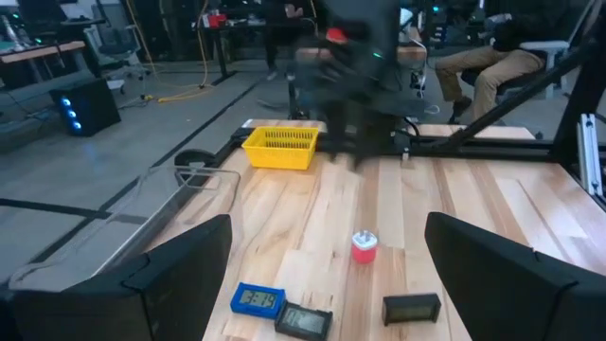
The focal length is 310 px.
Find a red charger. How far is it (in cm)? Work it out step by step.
Location: (365, 241)
Edges: (363, 263), (365, 230)
Size in the image = √((365 − 363)² + (263 − 230)²) = 33 px
Real size ≈ 4.7 cm
Depth = focal length × real size / size in the image = 310 × 4.7 / 33 = 44.2 cm
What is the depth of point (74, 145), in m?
3.10
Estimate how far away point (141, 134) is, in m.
3.20
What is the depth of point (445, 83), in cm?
219.3
